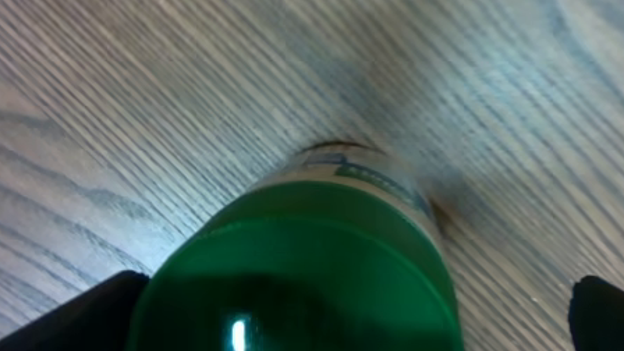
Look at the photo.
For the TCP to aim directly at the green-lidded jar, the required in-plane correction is 0.011 metres to the left and 0.014 metres up.
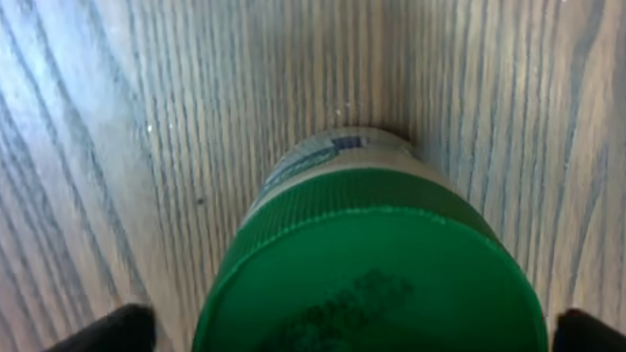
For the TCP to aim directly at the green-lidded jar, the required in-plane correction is 0.002 metres to the right and 0.021 metres up.
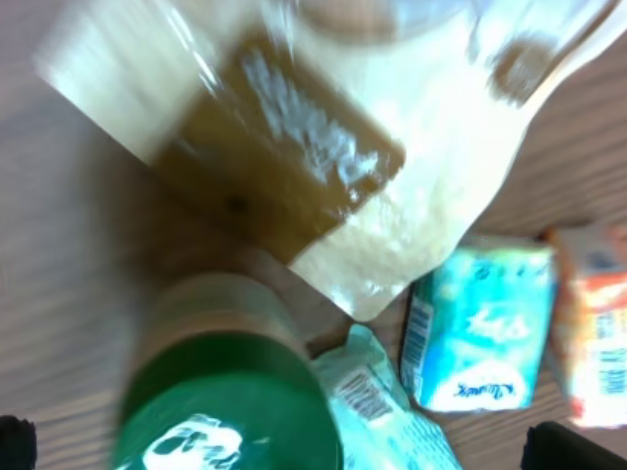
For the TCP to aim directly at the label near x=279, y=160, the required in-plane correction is 0.004 metres to the left and 0.032 metres up.
